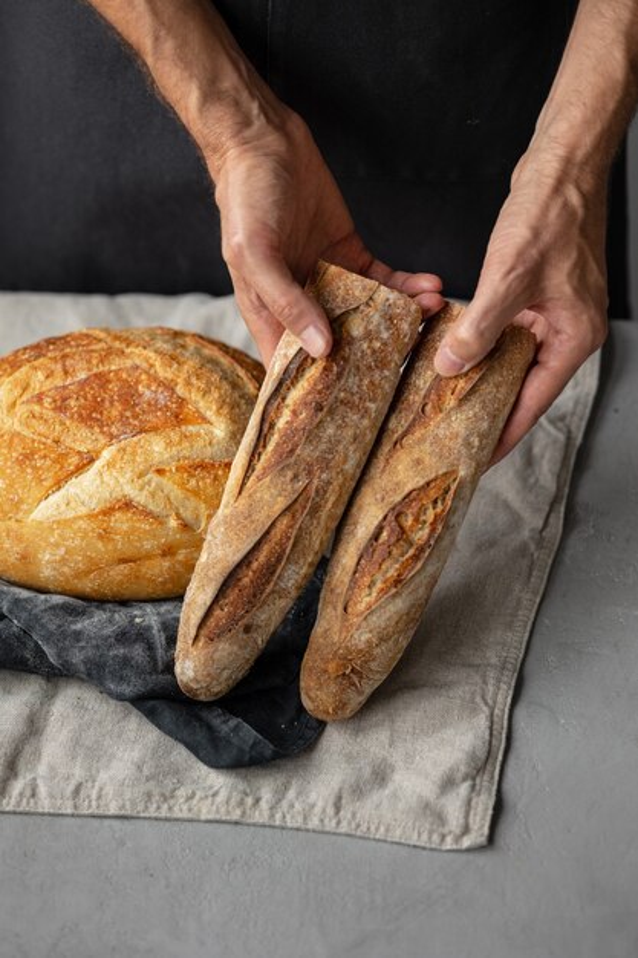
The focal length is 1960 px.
- the bread seen at x=292, y=478 width across: 0.069 m
- the bread seen at x=292, y=478 observed depth: 1.148 m
- the bread seen at x=292, y=478 max extent: 0.265 m
